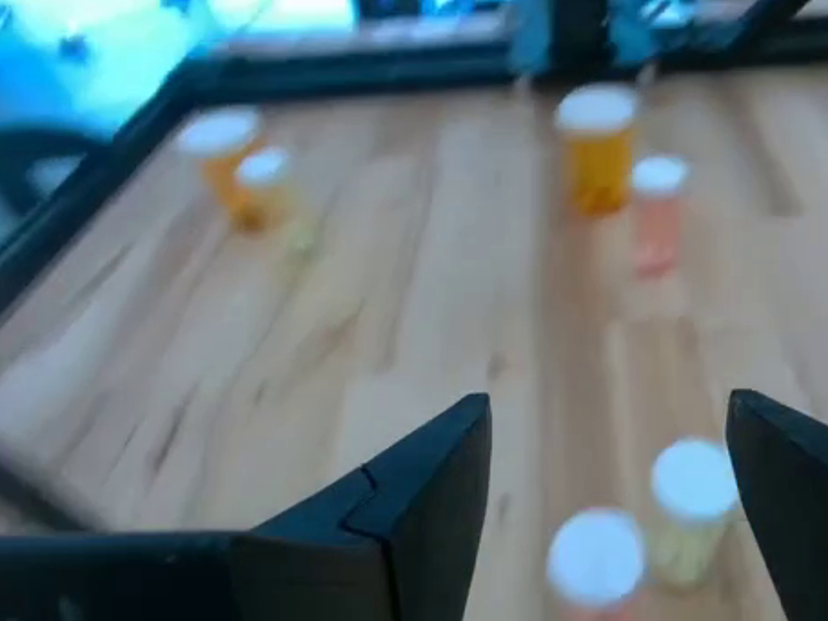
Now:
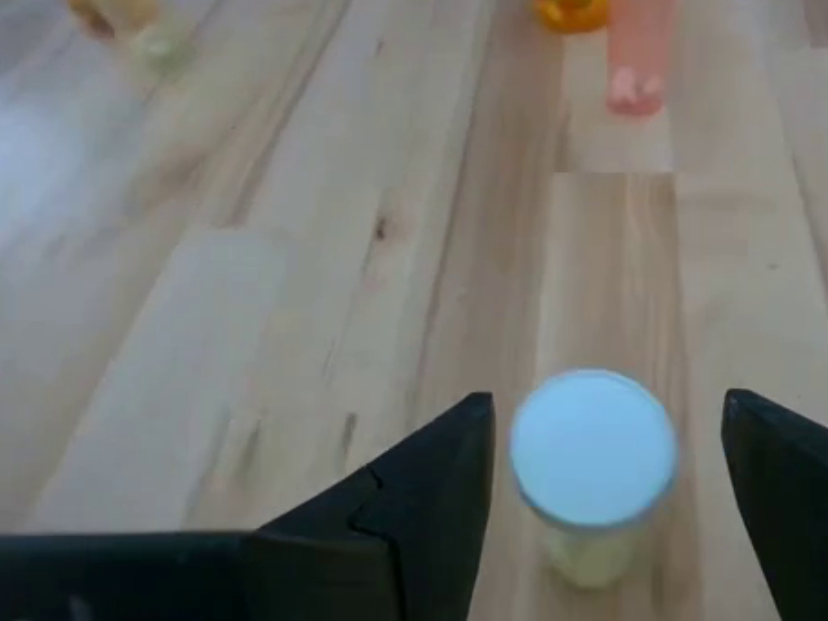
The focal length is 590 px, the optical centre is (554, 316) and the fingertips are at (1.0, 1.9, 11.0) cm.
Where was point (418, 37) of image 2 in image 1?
[491, 225]
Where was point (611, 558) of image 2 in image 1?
[696, 562]
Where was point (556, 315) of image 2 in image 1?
[629, 420]
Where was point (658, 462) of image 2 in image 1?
[725, 486]
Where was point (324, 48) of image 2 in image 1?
[421, 235]
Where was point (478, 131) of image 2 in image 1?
[548, 295]
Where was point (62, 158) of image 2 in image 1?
[244, 329]
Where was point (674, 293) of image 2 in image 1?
[706, 400]
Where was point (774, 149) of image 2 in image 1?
[756, 293]
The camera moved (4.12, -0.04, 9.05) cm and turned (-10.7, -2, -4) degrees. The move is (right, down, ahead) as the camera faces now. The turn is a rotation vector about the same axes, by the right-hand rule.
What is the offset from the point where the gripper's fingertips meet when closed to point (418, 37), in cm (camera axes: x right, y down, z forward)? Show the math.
Match in image 1: (491, 225)
Lens distortion: small
Without the rotation = (491, 225) rotated by (10.7, 2, 4) degrees = (520, 104)
Shift in x = 520 - 418 = 102 px
Pixels from centre = 520 - 554 = -34 px
Depth = (focal length * move right - pixels from centre * move ahead) / shift = (590 * 4.12 - (-34) * 9.05) / 102 = (2430.8 - (-307.7)) / 102 = 2738.5 / 102 = 26.8 cm
Right of the camera = (x - centre x) * depth / focal length = (418 - 554) * 26.8 / 590 = -6.2 cm
Down from the camera = (y - centre y) * depth / focal length = (37 - 316) * 26.8 / 590 = -12.7 cm
From the fingertips = (right, down, depth) - fingertips = (-6.2, -12.7, 26.8) - (1.0, 1.9, 11.0) = (-7.2, -14.6, 15.8) cm
Is that point where the fingertips would close? no
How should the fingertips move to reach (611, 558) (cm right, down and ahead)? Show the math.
Match in image 1: (696, 562)
Lens distortion: small
Without the rotation = (696, 562) rotated by (10.7, 2, 4) degrees = (696, 452)
Shift in y = 452 - 558 = -106 px
Pixels from centre = 452 - 316 = 136 px
Depth = (focal length * move down - pixels from centre * move ahead) / shift = (590 * (-0.04) - 136 * 9.05) / (-106) = (-23.6 - 1230.8) / (-106) = -1254.4 / (-106) = 11.8 cm
Right of the camera = (x - centre x) * depth / focal length = (611 - 554) * 11.8 / 590 = 1.1 cm
Down from the camera = (y - centre y) * depth / focal length = (558 - 316) * 11.8 / 590 = 4.8 cm
From the fingertips = (right, down, depth) - fingertips = (1.1, 4.8, 11.8) - (1.0, 1.9, 11.0) = (0.1, 2.9, 0.8) cm
Is that point where the fingertips would close? no
